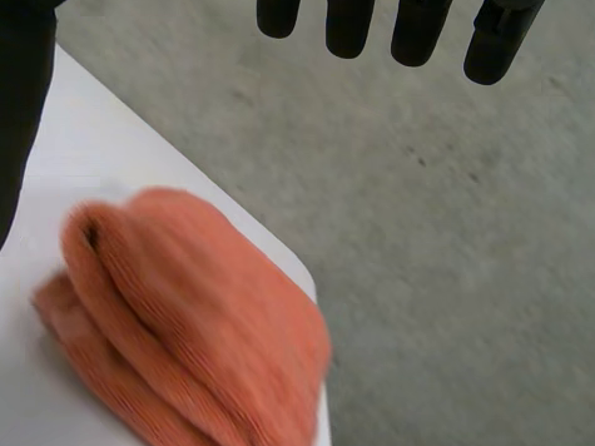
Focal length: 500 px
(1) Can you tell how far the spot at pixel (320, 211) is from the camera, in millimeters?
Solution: Roughly 685 mm.
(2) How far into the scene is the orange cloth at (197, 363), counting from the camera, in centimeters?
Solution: 23.6 cm, roughly.
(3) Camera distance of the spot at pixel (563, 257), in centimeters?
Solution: The depth is 71.5 cm.
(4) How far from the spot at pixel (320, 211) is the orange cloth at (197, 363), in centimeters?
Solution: My estimate is 46.4 cm.
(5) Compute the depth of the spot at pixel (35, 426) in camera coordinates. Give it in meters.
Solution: Roughly 0.214 m from the viewpoint.
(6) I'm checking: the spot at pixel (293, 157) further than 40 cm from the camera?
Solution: yes
